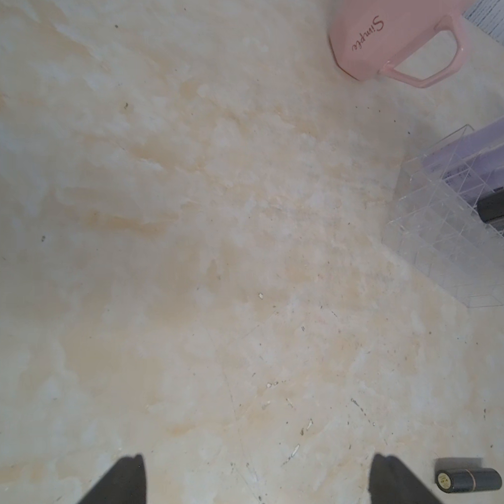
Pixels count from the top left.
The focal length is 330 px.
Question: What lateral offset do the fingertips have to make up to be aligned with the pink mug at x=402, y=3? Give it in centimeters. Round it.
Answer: Right 12 cm

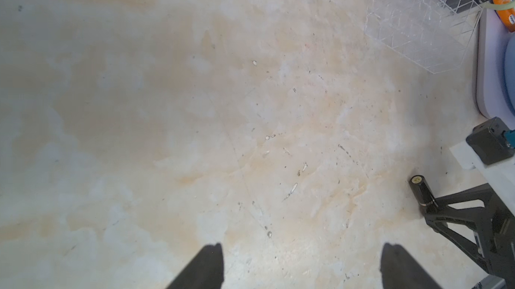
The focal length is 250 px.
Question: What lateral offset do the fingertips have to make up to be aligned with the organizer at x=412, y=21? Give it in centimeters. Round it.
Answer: Right 16 cm

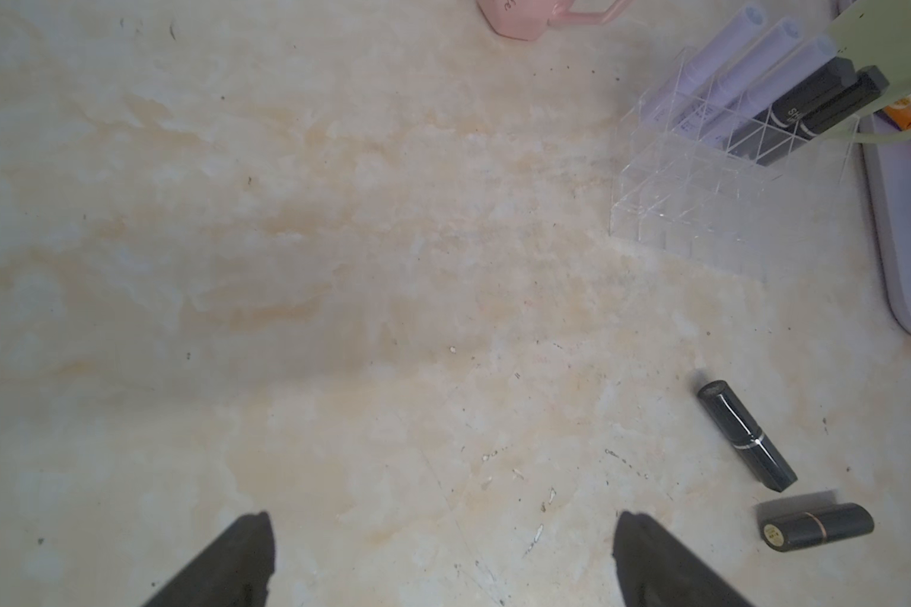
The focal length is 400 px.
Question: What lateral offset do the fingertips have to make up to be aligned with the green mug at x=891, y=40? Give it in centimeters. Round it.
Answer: Right 32 cm

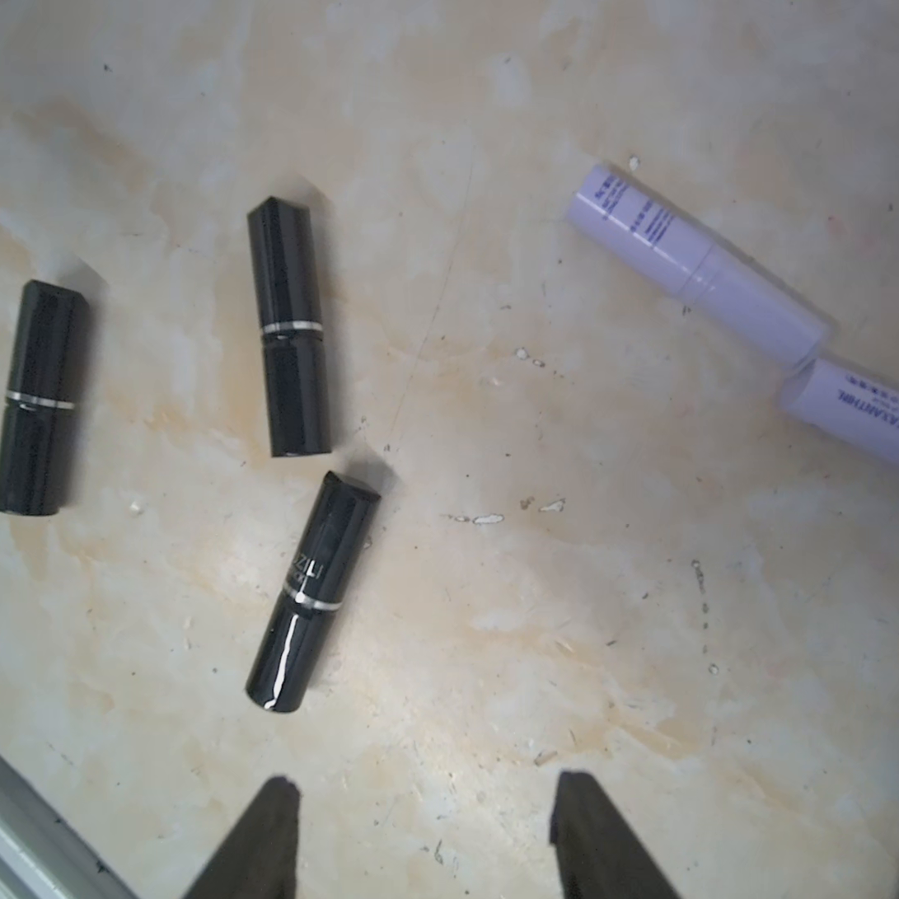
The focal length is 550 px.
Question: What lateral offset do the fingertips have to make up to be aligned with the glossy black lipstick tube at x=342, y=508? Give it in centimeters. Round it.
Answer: Left 3 cm

